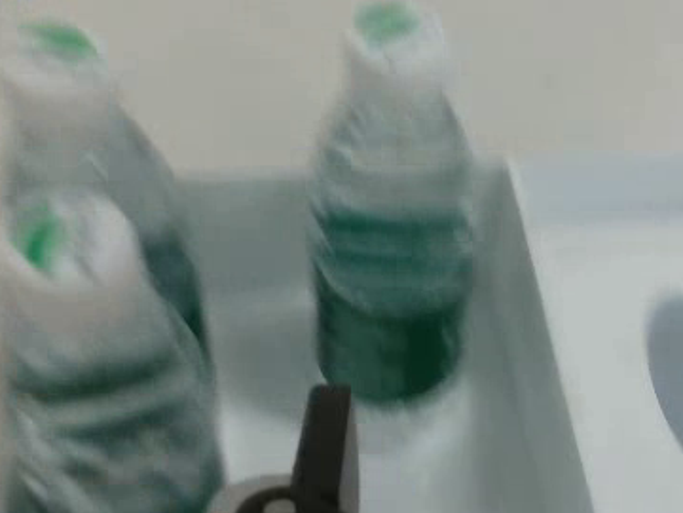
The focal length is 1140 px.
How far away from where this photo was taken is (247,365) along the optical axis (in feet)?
1.639

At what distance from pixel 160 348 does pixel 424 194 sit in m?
0.105

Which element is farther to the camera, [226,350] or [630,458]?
[226,350]

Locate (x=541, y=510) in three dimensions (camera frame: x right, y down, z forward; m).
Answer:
(0.080, 0.101, 0.453)

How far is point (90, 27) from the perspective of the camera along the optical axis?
0.660 metres

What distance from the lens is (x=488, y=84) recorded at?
634mm

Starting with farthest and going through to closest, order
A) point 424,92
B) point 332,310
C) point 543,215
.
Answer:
1. point 543,215
2. point 332,310
3. point 424,92

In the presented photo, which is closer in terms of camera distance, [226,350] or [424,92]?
[424,92]

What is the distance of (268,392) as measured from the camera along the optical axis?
49.0 cm

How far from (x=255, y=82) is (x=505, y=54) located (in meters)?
0.144

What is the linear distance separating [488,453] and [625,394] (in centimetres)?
8.9

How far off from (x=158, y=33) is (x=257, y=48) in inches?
2.23

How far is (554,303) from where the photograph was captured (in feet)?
1.395

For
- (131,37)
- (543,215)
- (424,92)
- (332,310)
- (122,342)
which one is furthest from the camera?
(131,37)

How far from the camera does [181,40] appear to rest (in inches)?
25.74

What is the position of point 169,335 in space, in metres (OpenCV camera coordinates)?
(-0.048, 0.022, 0.327)

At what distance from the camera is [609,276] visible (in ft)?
1.430

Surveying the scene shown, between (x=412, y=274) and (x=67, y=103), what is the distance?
129 mm

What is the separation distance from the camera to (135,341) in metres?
0.316

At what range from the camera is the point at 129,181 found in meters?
0.360

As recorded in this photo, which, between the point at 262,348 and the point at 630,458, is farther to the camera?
the point at 262,348

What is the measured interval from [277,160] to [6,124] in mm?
140

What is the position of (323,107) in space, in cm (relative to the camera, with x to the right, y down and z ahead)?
(-1.0, -8.0, 61.7)
